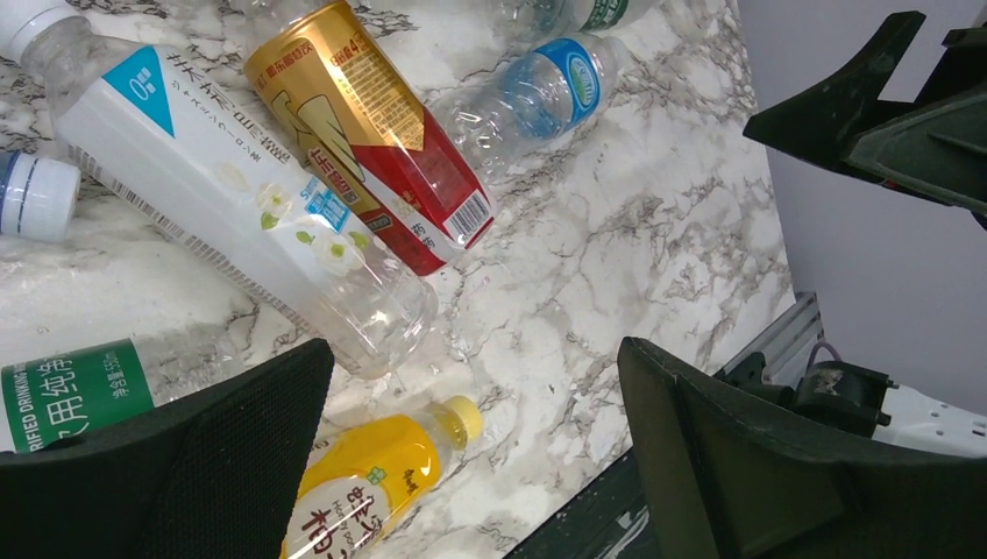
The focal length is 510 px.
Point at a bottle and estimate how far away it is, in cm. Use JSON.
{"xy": [155, 133], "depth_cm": 19.2}
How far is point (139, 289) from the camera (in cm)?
23.5
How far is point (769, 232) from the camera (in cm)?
69.7
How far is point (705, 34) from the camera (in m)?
0.619
